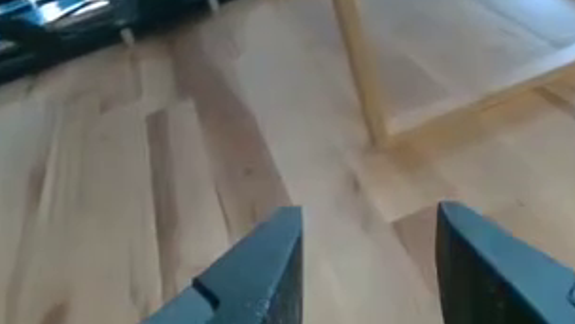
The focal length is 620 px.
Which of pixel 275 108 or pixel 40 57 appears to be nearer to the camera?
pixel 275 108

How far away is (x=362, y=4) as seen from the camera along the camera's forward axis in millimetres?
614

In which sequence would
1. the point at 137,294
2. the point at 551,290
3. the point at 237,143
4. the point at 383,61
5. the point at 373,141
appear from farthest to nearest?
the point at 383,61 → the point at 237,143 → the point at 373,141 → the point at 137,294 → the point at 551,290

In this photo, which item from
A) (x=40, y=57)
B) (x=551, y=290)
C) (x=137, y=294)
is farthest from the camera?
(x=40, y=57)

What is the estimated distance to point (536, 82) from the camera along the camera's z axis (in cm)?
40.8

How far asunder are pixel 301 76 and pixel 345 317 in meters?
0.266

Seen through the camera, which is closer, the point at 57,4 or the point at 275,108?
the point at 275,108

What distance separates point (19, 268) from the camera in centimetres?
41.8

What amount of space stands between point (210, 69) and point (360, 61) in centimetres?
25.2

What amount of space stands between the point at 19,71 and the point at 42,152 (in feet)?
0.775

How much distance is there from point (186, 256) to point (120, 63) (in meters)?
0.360

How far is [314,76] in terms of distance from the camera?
0.516 metres

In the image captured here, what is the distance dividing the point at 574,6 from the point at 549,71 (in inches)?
4.48

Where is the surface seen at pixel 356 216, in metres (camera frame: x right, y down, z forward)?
(0.041, 0.032, 0.360)

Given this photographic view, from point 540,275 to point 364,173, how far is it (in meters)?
0.315

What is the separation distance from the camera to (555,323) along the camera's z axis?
2.55 inches

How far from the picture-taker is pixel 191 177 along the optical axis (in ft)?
1.461

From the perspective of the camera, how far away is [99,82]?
644 mm

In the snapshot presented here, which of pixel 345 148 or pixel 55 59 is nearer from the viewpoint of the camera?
pixel 345 148

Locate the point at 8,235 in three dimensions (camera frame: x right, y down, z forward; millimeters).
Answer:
(-201, 53, 454)

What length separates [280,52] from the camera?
1.890 ft

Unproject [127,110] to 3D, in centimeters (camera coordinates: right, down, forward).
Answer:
(-14.6, -4.8, 56.7)

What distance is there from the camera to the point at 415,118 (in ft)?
1.348
